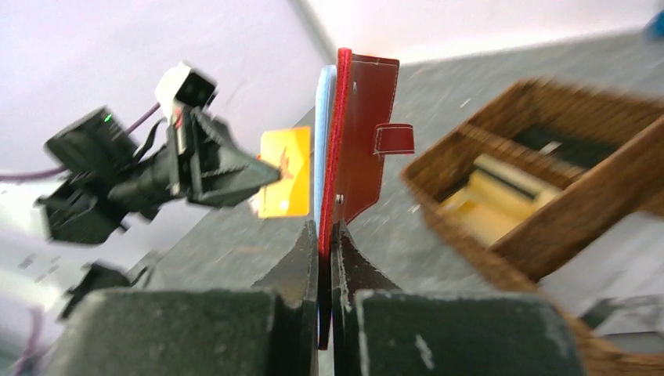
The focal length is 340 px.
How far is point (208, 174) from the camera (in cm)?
33.8
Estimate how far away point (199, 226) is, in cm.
77.2
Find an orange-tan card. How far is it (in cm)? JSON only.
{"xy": [282, 197], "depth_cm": 32.2}
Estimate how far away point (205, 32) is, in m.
0.791
